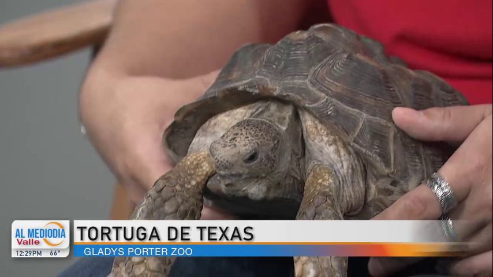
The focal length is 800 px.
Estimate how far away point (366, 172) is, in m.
0.443
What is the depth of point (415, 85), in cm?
46.8
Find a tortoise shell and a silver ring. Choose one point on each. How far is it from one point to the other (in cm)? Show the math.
Tortoise shell: at (329, 95), depth ≈ 43.9 cm
Silver ring: at (442, 192), depth ≈ 41.0 cm
Difference in the image plane ≈ 7.5 cm
Depth difference = 43.9 - 41.0 = 2.9 cm
Total distance = sqrt(difference in the image plane^2 + depth difference^2) = sqrt(7.5^2 + 2.9^2) = 8.0 cm
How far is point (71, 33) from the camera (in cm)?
61.1
